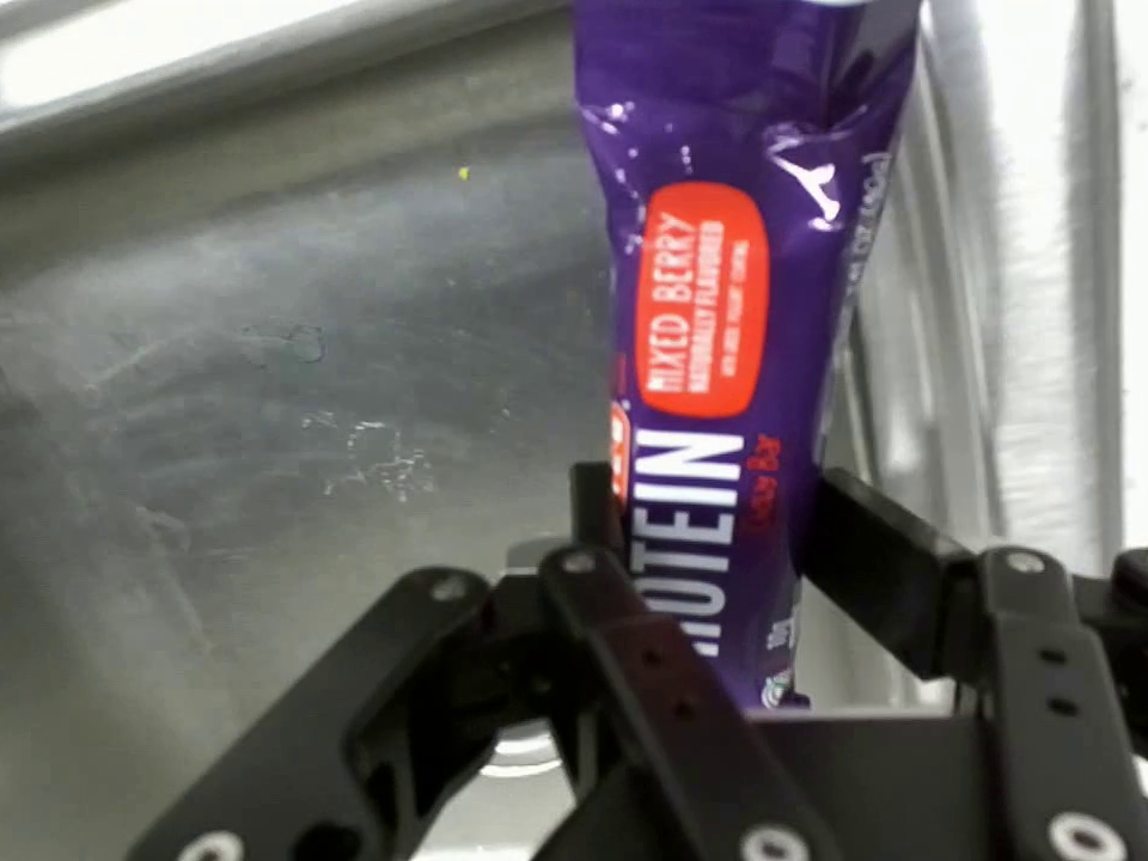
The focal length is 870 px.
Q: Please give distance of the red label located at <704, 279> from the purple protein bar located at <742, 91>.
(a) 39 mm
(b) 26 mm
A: b
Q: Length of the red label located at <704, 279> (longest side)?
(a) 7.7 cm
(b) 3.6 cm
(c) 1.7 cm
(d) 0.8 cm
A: b
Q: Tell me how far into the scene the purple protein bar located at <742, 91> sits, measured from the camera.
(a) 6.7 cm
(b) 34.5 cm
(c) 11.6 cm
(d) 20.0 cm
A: c
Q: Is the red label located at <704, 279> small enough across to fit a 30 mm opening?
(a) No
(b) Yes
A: b
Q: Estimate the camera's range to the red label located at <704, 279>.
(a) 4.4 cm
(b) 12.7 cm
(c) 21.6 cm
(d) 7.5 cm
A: b
